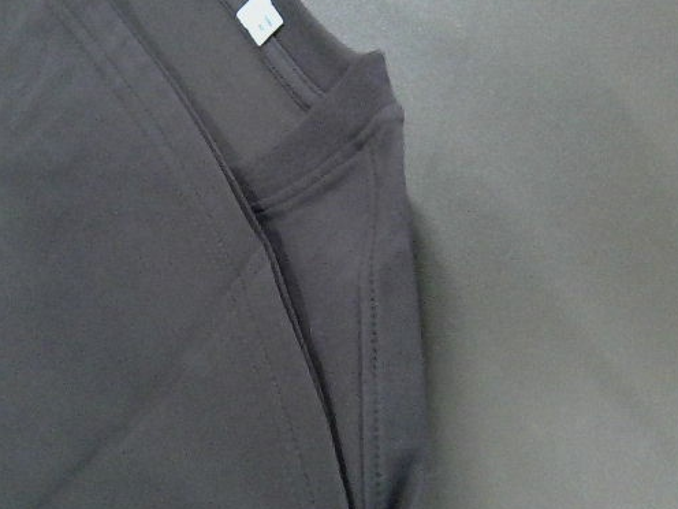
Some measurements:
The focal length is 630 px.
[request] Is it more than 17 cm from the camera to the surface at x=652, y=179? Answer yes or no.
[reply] yes
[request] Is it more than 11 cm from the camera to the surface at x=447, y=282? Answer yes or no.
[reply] yes
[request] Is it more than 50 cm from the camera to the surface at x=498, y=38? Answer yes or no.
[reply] no
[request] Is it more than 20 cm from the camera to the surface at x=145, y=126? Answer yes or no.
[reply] yes
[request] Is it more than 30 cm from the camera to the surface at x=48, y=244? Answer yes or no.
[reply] no
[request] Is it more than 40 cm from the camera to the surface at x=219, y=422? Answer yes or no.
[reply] no
